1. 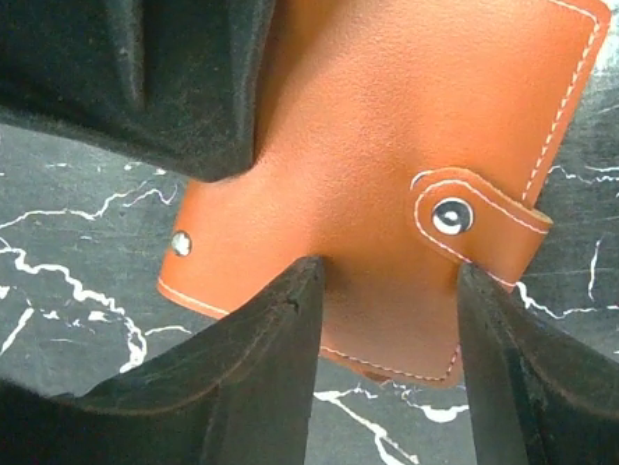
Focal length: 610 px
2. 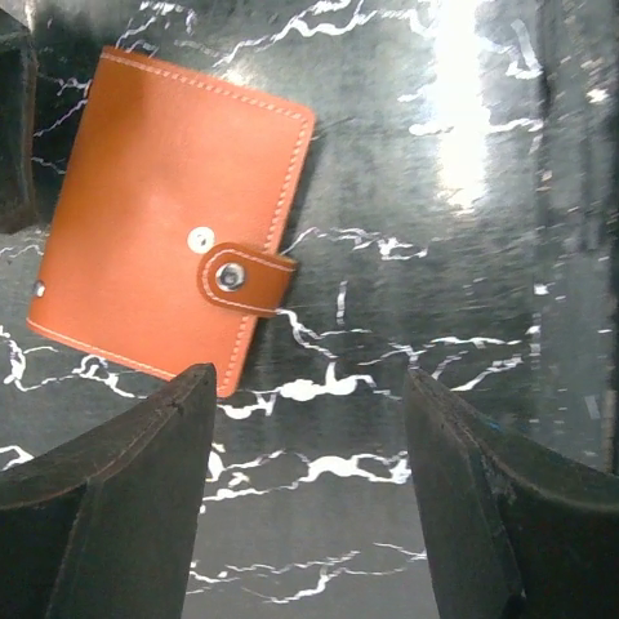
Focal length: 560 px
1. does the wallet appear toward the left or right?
left
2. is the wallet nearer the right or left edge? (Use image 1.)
right
